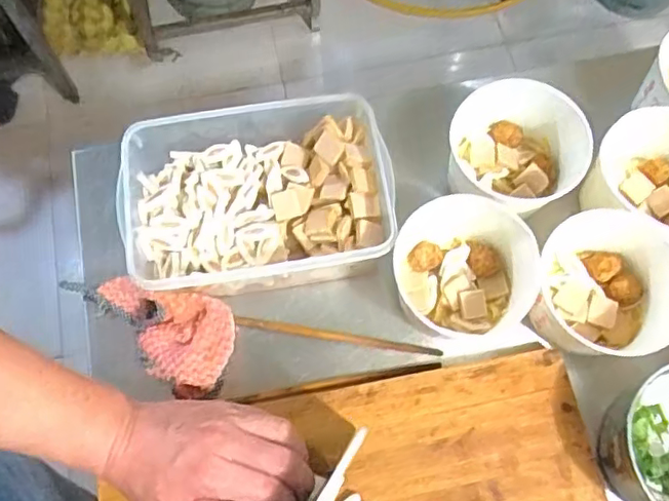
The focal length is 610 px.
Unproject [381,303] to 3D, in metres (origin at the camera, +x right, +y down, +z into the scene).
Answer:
(0.043, 0.049, 0.562)

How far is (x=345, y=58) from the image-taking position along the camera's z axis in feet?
5.65

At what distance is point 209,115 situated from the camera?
541mm

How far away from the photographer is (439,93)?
2.127 feet

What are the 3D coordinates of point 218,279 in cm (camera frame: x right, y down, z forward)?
(-9.5, 2.4, 49.7)

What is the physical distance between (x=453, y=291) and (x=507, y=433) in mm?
127

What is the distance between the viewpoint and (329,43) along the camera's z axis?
169.5 cm

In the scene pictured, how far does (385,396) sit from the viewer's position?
522mm

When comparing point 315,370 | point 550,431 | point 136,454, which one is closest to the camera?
point 136,454

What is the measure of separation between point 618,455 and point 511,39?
1.38 m

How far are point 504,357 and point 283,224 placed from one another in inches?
8.99

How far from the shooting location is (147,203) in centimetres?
52.9

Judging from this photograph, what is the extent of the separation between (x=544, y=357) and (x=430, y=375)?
0.10 meters

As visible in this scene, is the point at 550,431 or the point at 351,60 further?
the point at 351,60

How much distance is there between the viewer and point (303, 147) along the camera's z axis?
1.901 ft

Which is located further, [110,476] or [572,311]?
[572,311]

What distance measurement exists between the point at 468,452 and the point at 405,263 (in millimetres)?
170

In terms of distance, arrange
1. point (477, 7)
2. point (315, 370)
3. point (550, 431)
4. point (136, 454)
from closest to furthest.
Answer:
point (136, 454)
point (550, 431)
point (315, 370)
point (477, 7)

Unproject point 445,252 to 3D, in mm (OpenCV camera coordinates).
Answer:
(102, 1, 563)

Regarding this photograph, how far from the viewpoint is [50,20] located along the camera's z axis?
158.7cm

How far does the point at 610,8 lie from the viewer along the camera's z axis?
1.55 metres

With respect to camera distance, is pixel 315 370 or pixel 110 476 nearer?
pixel 110 476

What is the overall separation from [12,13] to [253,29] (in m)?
0.59
